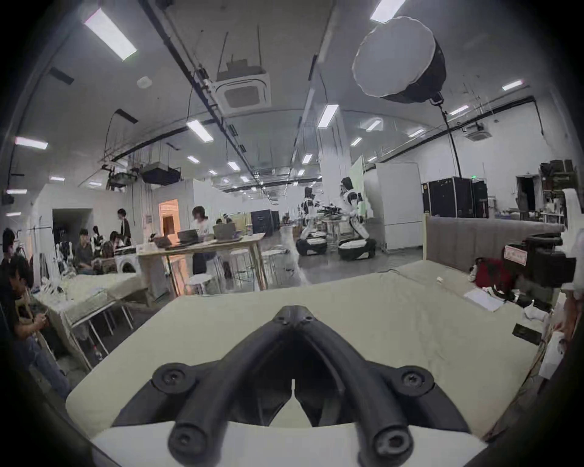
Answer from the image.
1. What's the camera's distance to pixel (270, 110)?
5.40 metres.
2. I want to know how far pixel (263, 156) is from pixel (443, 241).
9.19 metres.
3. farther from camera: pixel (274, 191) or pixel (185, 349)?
Pixel (274, 191).
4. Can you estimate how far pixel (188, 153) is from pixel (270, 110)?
4.70 metres.
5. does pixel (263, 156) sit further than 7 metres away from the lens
Yes.
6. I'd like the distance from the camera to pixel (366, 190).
3.64 metres.
